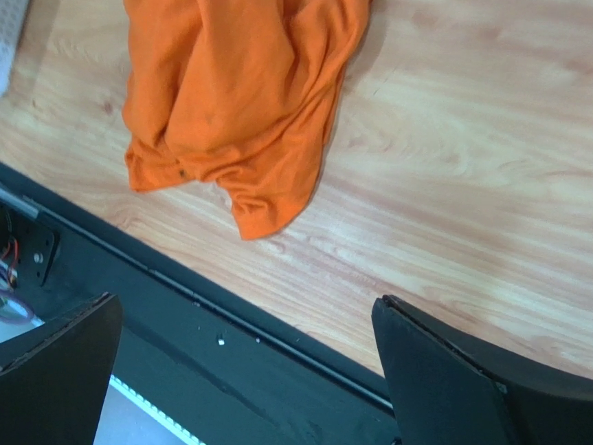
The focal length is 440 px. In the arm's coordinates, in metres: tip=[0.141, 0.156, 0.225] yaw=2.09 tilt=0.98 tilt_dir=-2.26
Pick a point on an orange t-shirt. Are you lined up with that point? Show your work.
Orange t-shirt: pixel (238, 59)
Spot straight below the gripper: (380, 271)
Offset right in the image ≈ -0.084 m
Offset up in the image ≈ 0.154 m
Image right, in the arm's axes = (cos(yaw), sin(yaw)) = (cos(2.09), sin(2.09)) = (-0.496, 0.868)
Image up, in the arm's axes = (-sin(yaw), cos(yaw)) = (-0.868, -0.496)
Move = offset right × image right + offset up × image up = -0.084 × (-0.496, 0.868) + 0.154 × (-0.868, -0.496) = (-0.092, -0.149) m
Goal = tip + move = (0.141, 0.156) + (-0.092, -0.149) = (0.049, 0.007) m
Distance to move = √((-0.092)² + (-0.149)²) = 0.175 m
Lined up (within 0.02 m)? 0.175 ≥ 0.02, so no
